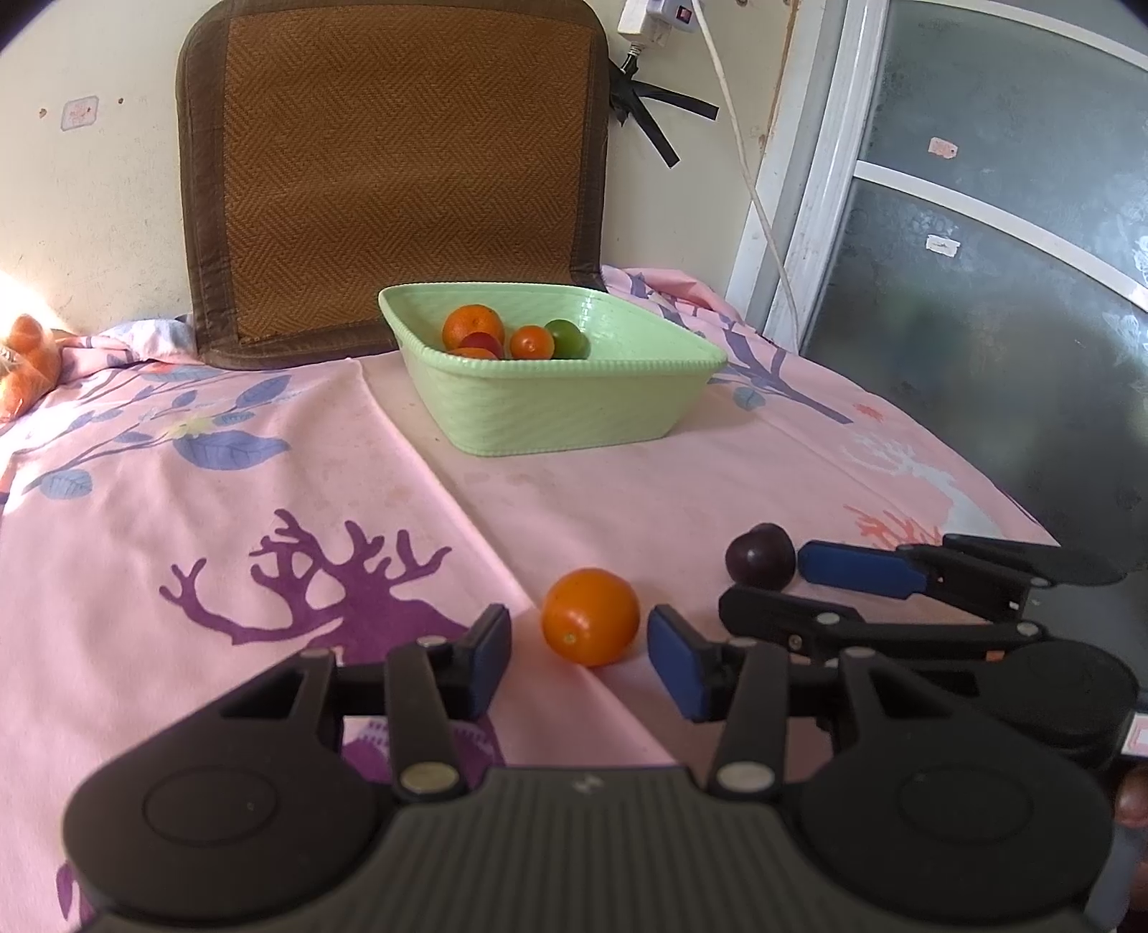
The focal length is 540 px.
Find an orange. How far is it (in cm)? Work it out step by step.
Position in the image: (592, 613)
Endpoints: (546, 595), (633, 638)
Size in the image = sqrt((633 - 546)^2 + (638 - 595)^2) = 97 px
Physical size ≈ 2.8 cm
Distance = focal length * physical size / size in the image = 540 * 2.8 / 97 = 15.6 cm
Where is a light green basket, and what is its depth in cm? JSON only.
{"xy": [647, 367], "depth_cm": 24.9}
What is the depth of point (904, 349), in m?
0.535
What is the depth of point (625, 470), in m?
0.267
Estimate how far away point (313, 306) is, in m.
0.382
